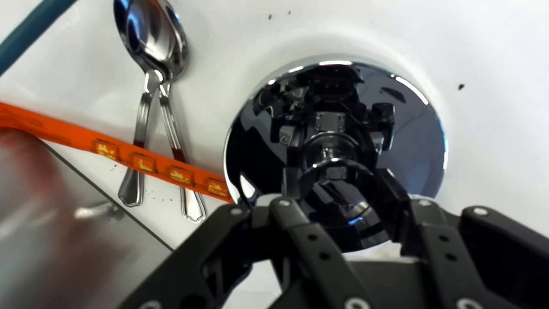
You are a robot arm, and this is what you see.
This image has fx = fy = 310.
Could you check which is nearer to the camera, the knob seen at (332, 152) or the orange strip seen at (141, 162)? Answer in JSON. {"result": "knob"}
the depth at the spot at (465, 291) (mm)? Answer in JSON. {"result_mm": 73}
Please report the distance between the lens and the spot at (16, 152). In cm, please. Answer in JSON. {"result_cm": 21.6}
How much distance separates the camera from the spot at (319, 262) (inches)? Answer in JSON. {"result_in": 3.4}
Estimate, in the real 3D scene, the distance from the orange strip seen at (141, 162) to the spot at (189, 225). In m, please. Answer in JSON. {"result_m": 0.070}
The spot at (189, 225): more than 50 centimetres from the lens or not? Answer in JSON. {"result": false}
